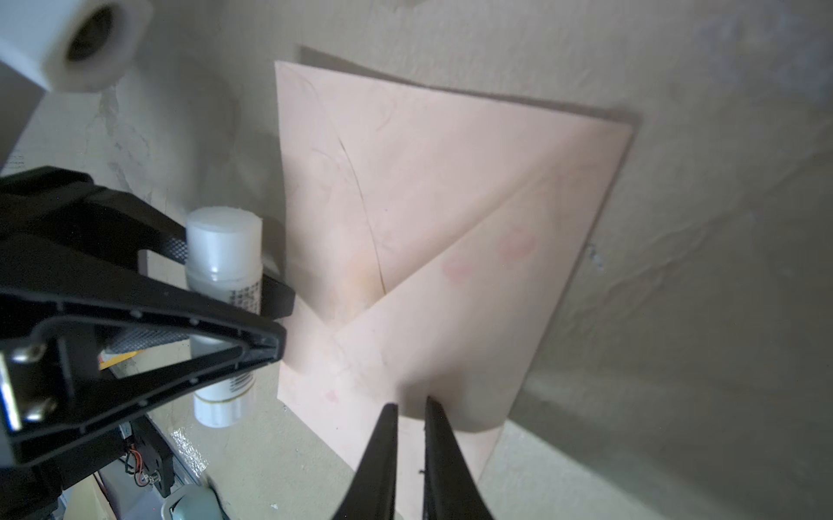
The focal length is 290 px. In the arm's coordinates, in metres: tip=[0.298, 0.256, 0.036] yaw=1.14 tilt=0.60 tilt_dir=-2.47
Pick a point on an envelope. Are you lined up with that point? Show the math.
Envelope: at (447, 192)
Where the gripper would land if lowered straight down: (432, 393)
Offset right in the picture ~ 0.006 m
Offset up in the picture ~ 0.069 m
Picture right, in the arm's axes = (cos(yaw), sin(yaw)) = (cos(1.14), sin(1.14)) = (0.418, 0.909)
Picture up, in the arm's axes = (-sin(yaw), cos(yaw)) = (-0.909, 0.418)
Move = offset right * picture right + offset up * picture up = 0.006 * (0.418, 0.909) + 0.069 * (-0.909, 0.418) = (-0.060, 0.034) m
New position = tip + move = (0.298, 0.256) + (-0.060, 0.034) = (0.238, 0.290) m
Distance to move = sqrt((-0.060)**2 + 0.034**2) = 0.069 m
Lined up (within 0.02 m)? 0.069 >= 0.02, so no
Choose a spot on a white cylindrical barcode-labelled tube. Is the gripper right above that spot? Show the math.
White cylindrical barcode-labelled tube: at (224, 266)
Where the gripper would land if lowered straight down: (432, 393)
Offset right in the picture ~ -0.065 m
Offset up in the picture ~ 0.045 m
Picture right, in the arm's axes = (cos(yaw), sin(yaw)) = (cos(1.14), sin(1.14)) = (0.418, 0.909)
Picture up, in the arm's axes = (-sin(yaw), cos(yaw)) = (-0.909, 0.418)
Move = offset right * picture right + offset up * picture up = -0.065 * (0.418, 0.909) + 0.045 * (-0.909, 0.418) = (-0.068, -0.040) m
New position = tip + move = (0.298, 0.256) + (-0.068, -0.040) = (0.230, 0.216) m
Distance to move = sqrt((-0.068)**2 + (-0.040)**2) = 0.079 m
Lined up (within 0.02 m)? 0.079 >= 0.02, so no
